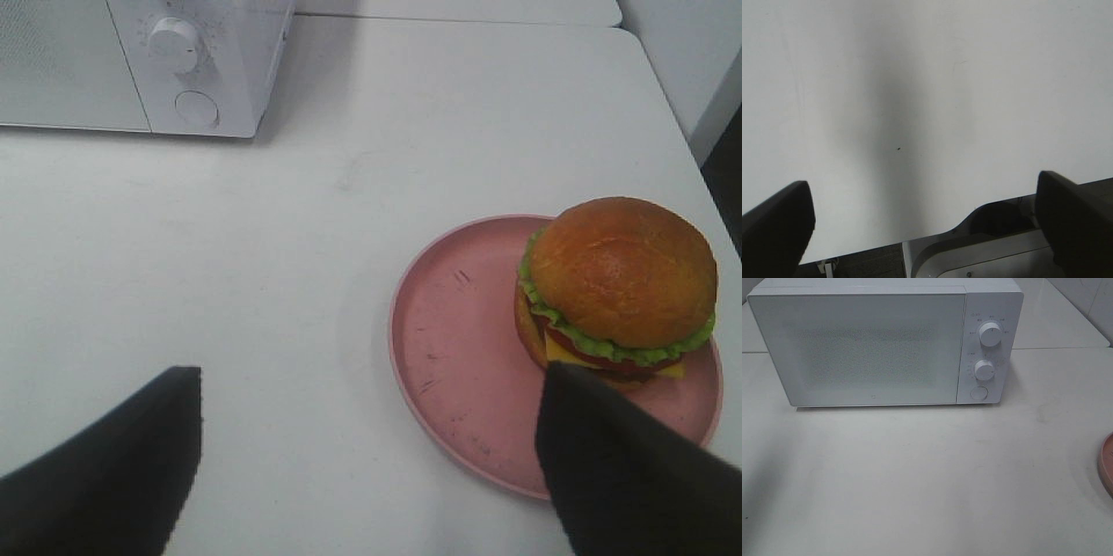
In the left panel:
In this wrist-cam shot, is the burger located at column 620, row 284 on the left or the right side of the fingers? Confirmed: right.
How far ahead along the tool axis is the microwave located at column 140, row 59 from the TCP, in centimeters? Around 39.0 centimeters to go.
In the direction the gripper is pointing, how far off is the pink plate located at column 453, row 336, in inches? The pink plate located at column 453, row 336 is 9.7 inches ahead.
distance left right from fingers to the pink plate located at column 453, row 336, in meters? Estimate: 0.061 meters right.
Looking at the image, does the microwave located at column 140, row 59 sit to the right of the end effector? No.
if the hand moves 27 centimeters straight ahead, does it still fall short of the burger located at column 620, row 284 No.
